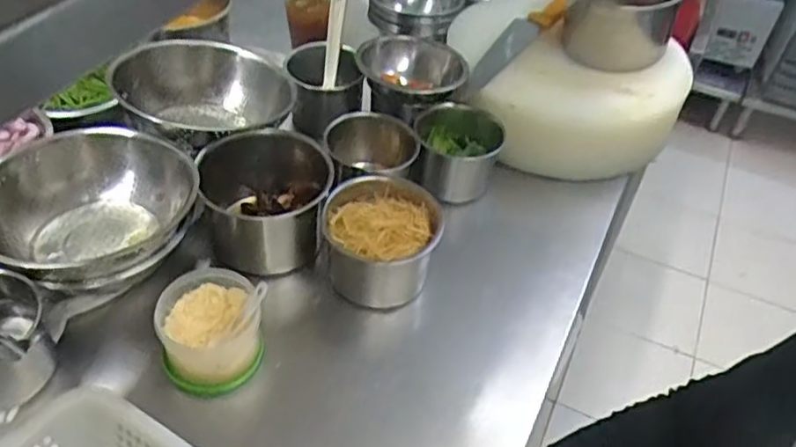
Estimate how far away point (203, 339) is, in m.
0.633
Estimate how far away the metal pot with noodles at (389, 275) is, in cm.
77.1
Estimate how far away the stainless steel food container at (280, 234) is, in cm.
77.9
